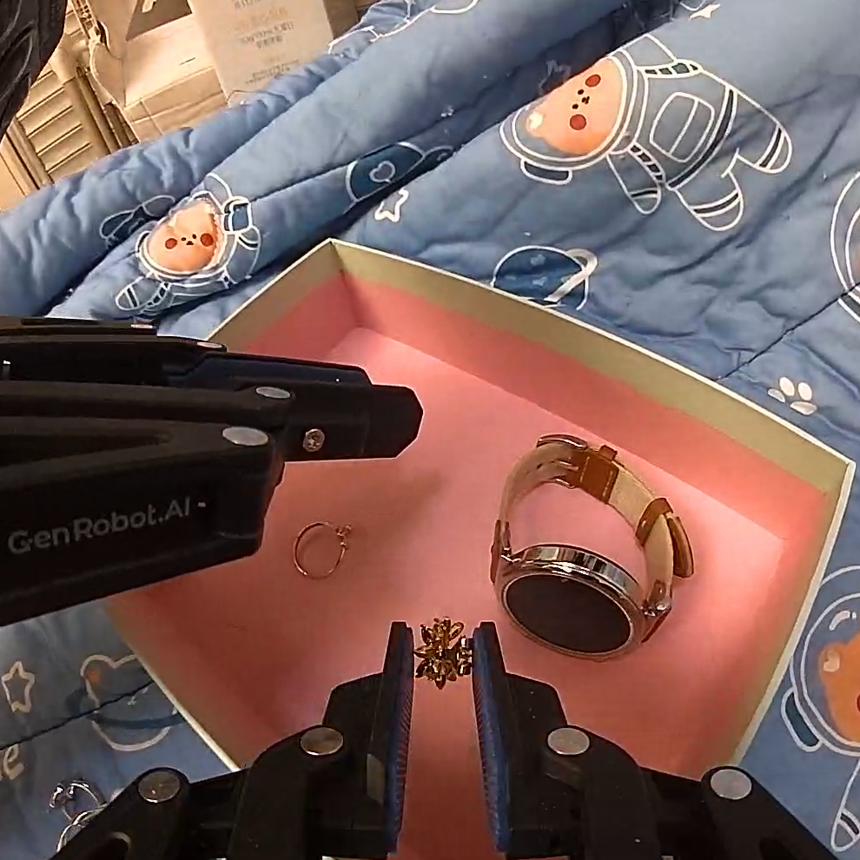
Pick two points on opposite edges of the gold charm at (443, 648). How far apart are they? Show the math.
True span ≈ 1.8 cm
Opposite edges: (443, 618), (443, 687)
Span in the image = 687 - 618 = 69 px
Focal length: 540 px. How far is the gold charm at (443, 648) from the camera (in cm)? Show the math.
Depth = focal length · true span / span in the image = 540 · 1.8 / 69 = 14.1 cm
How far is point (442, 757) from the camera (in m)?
0.138
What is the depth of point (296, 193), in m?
0.213
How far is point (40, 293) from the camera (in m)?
0.220
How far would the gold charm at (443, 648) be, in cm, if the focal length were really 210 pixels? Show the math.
Depth = focal length · true span / span in the image = 210 · 1.8 / 69 = 5.5 cm
